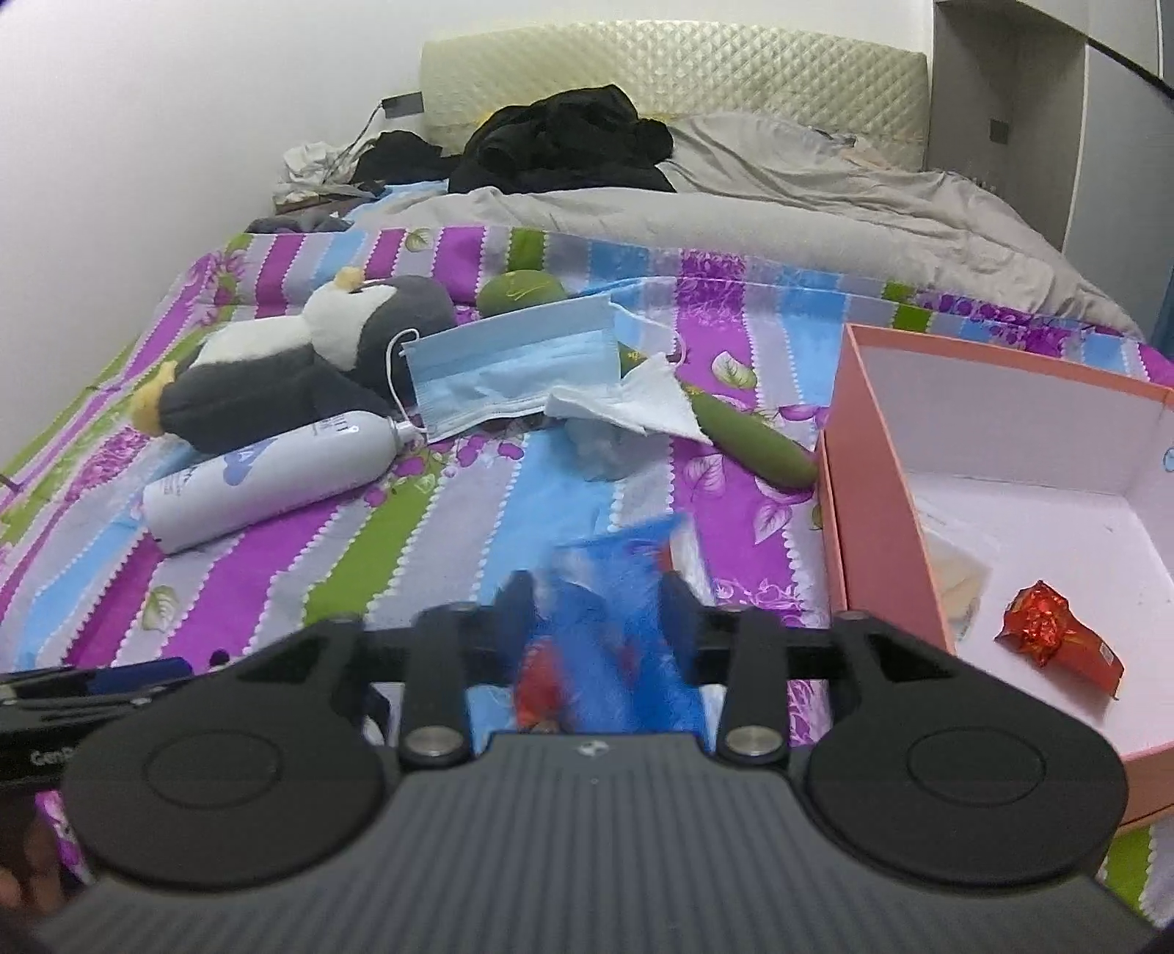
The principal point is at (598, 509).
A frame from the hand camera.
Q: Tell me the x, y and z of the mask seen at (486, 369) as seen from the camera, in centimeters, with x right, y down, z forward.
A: (-9.1, -7.0, 44.5)
